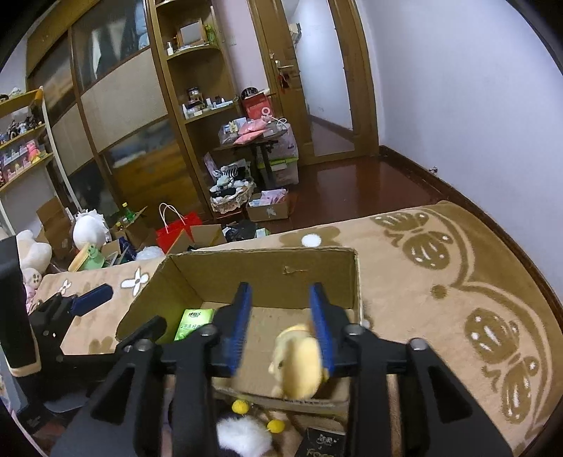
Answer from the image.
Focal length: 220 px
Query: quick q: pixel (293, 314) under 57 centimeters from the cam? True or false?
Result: true
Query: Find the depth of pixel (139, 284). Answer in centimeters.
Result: The camera is 40.2 centimeters from pixel (139, 284).
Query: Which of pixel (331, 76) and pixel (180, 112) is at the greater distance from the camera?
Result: It would be pixel (331, 76).
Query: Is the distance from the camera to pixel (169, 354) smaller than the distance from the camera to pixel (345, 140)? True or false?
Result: true
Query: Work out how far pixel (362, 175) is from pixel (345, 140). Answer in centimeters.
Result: Roughly 47.3 centimeters in a straight line.
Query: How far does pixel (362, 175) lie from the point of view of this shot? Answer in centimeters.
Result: Roughly 159.6 centimeters.
